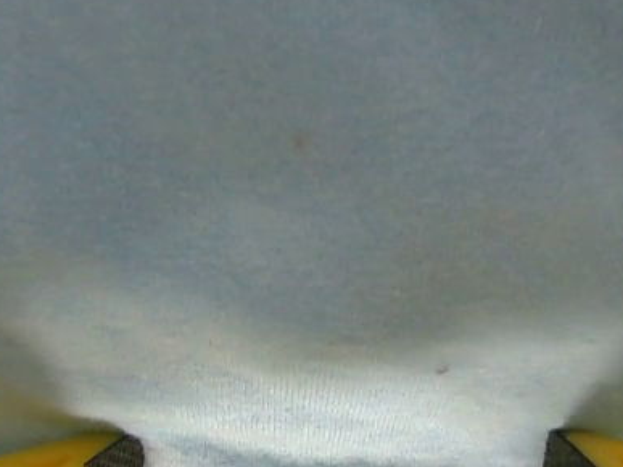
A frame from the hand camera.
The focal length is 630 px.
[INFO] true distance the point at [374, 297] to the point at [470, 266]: 0.012 m.
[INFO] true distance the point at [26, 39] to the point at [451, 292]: 0.055 m.
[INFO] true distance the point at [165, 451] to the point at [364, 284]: 0.039 m.
